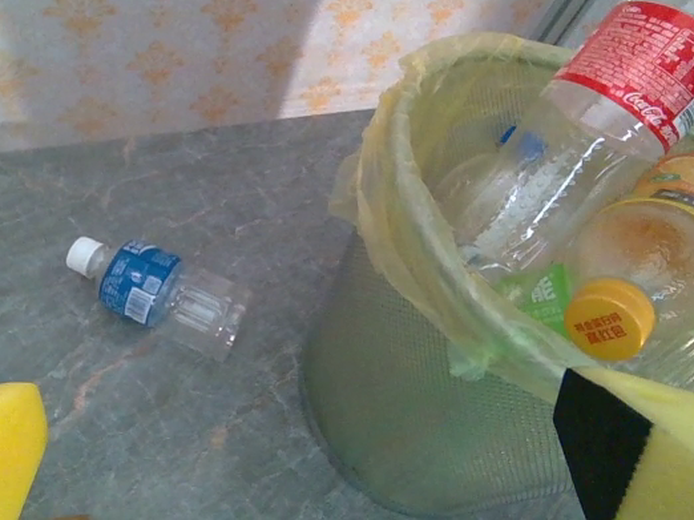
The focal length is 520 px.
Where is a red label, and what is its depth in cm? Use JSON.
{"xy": [650, 57], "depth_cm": 21.8}
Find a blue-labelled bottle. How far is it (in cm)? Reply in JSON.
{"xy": [145, 283], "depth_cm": 42.0}
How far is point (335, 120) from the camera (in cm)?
70.5
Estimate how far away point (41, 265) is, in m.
0.472
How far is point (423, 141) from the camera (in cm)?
36.0
